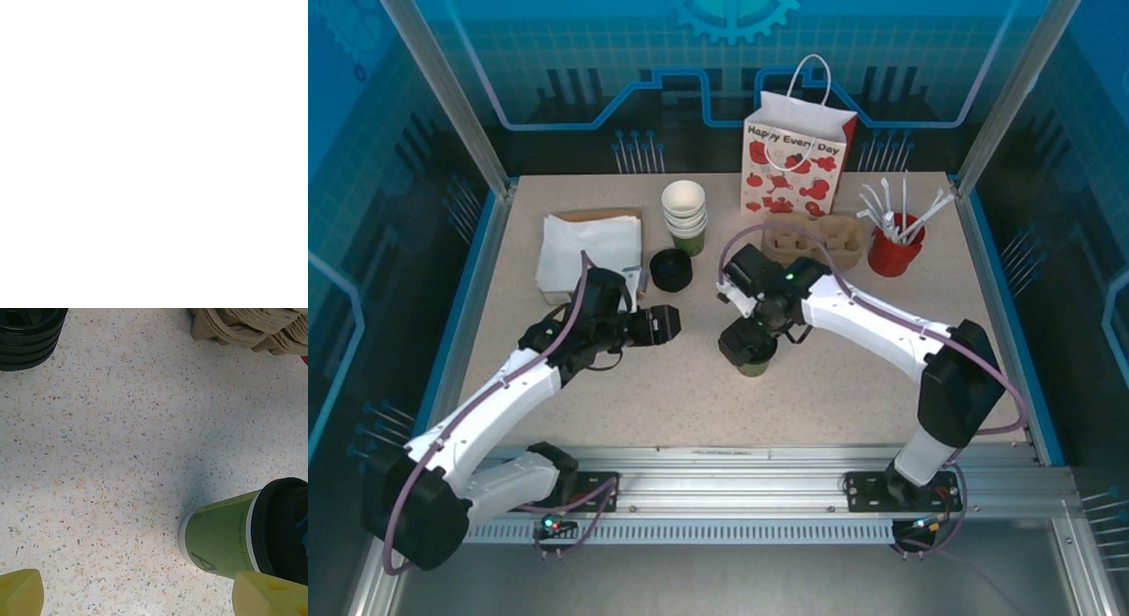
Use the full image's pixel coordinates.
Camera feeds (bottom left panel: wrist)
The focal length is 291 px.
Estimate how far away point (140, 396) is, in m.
0.300
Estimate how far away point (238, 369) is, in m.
0.384
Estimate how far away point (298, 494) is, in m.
0.197
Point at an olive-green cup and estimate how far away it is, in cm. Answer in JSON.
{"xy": [227, 540], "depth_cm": 21.9}
